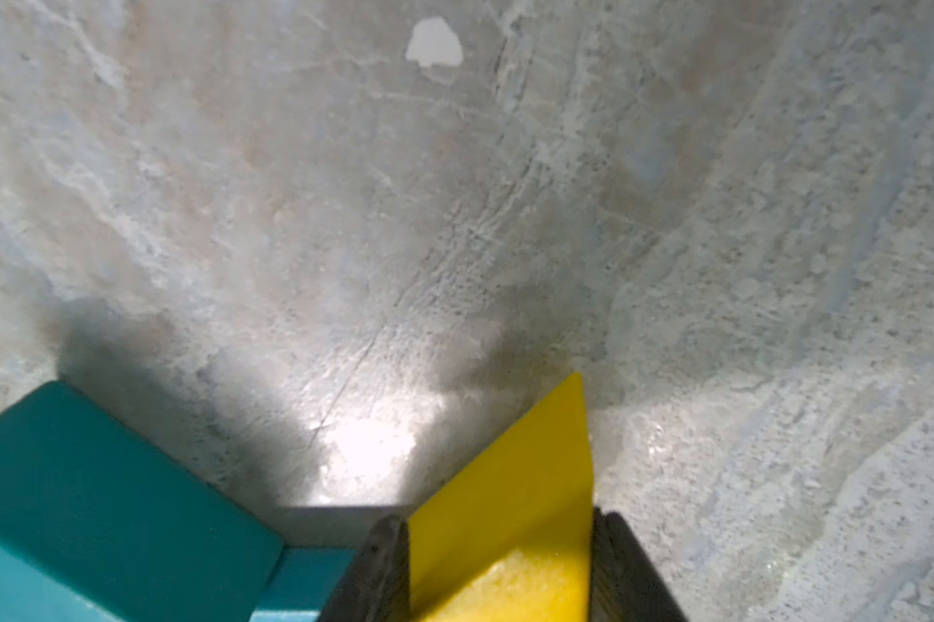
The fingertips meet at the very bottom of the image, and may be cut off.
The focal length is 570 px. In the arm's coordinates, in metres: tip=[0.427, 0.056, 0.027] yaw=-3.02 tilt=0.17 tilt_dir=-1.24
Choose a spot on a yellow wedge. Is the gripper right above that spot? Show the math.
Yellow wedge: pixel (505, 556)
Where the gripper would land: (489, 591)
Offset right in the picture ≈ 0.003 m
Offset up in the picture ≈ 0.013 m
Picture right, in the arm's axes = (cos(yaw), sin(yaw)) = (cos(-3.02), sin(-3.02)) = (-0.993, -0.121)
Picture up, in the arm's axes = (-sin(yaw), cos(yaw)) = (0.121, -0.993)
Move = offset right × picture right + offset up × picture up = 0.003 × (-0.993, -0.121) + 0.013 × (0.121, -0.993) = (-0.001, -0.013) m
New position = tip + move = (0.427, 0.056) + (-0.001, -0.013) = (0.426, 0.043) m
Length of the move = √((-0.001)² + (-0.013)²) = 0.013 m
Lined up (within 0.02 m)? 0.013 < 0.02, so yes
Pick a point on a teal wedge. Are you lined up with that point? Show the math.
Teal wedge: pixel (84, 503)
Where the gripper would land: (489, 591)
Offset right in the picture ≈ -0.069 m
Offset up in the picture ≈ 0.011 m
Picture right, in the arm's axes = (cos(yaw), sin(yaw)) = (cos(-3.02), sin(-3.02)) = (-0.993, -0.121)
Picture up, in the arm's axes = (-sin(yaw), cos(yaw)) = (0.121, -0.993)
Move = offset right × picture right + offset up × picture up = -0.069 × (-0.993, -0.121) + 0.011 × (0.121, -0.993) = (0.070, -0.003) m
New position = tip + move = (0.427, 0.056) + (0.070, -0.003) = (0.497, 0.053) m
Length of the move = √(0.070² + (-0.003)²) = 0.070 m
Lined up (within 0.02 m)? 0.070 ≥ 0.02, so no
